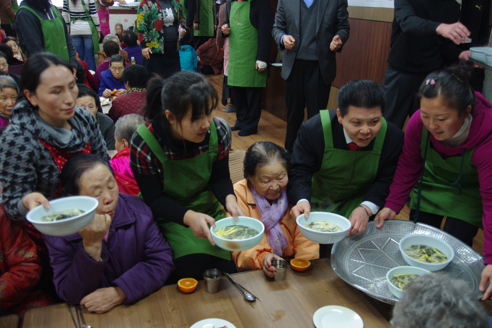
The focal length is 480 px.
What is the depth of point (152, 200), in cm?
172.3
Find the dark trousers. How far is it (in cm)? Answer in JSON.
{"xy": [303, 96], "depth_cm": 343.5}
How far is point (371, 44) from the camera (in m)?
3.31
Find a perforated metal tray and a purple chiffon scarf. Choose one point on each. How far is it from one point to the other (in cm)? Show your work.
Perforated metal tray: pixel (387, 255), depth ≈ 159.5 cm
Purple chiffon scarf: pixel (272, 219), depth ≈ 190.1 cm
Difference across the image ≈ 37.5 cm
Depth difference = 190.1 - 159.5 = 30.6 cm
Distance = sqrt(difference across the image^2 + depth difference^2) = sqrt(37.5^2 + 30.6^2) = 48.4 cm
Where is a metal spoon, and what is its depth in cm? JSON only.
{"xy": [242, 291], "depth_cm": 142.4}
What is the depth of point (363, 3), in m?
3.40
